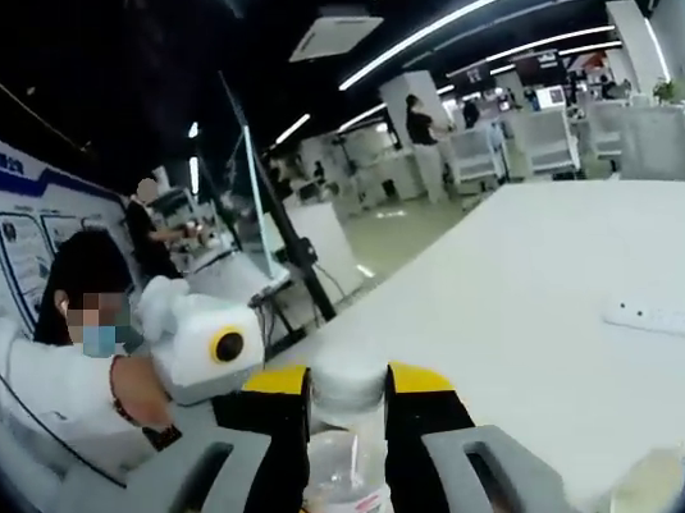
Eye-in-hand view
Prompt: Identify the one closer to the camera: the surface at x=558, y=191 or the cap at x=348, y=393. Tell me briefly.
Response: Pretty sure it's the cap at x=348, y=393.

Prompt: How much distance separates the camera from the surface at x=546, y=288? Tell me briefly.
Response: The camera is 34 cm from the surface at x=546, y=288.

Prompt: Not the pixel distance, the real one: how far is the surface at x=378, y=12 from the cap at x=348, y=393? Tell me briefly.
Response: About 368 cm apart.

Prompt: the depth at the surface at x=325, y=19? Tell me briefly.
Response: It's about 195 cm away.

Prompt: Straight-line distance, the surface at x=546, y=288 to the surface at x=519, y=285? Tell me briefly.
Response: Roughly 5 cm.

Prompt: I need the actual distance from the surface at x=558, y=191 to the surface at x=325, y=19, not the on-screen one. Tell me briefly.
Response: Around 270 cm.

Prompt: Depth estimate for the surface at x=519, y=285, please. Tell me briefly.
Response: That's 38 cm.

